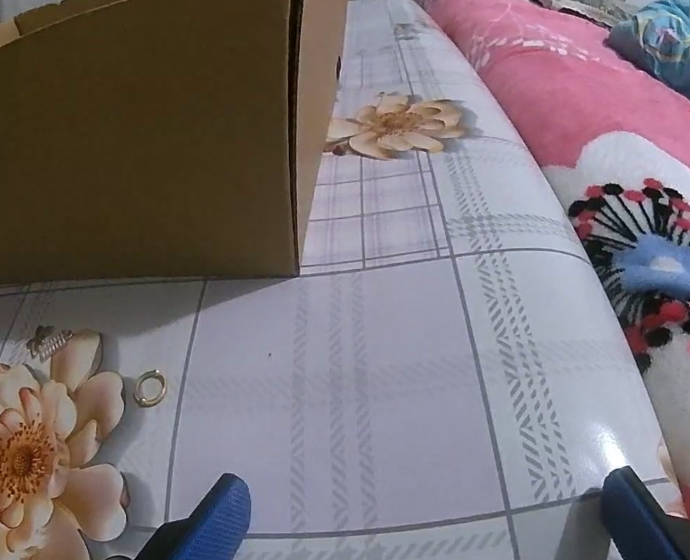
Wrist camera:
<question>So how far away from us is the cardboard box near (95, 129) in this picture? Report lengths in centimeters. Reply in plain English.</question>
<answer>Estimated at 11.9 centimeters.</answer>
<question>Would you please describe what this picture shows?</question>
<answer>A brown box and a small gold-coloured ring rest on a pale surface with a floral and checked pattern, with a pink and white patterned fabric to the right and two blue gripper fingers at the bottom.</answer>
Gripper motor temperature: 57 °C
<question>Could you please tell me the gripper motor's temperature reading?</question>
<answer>The gripper motor temperature reads 57 °C.</answer>
<question>Depth estimate for pixel (303, 532), please. Report lengths in centimeters. Reply in plain English.</question>
<answer>It's roughly 10.4 centimeters from the lens.</answer>
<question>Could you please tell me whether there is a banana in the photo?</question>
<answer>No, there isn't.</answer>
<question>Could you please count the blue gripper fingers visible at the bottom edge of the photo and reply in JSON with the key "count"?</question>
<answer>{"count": 2}</answer>
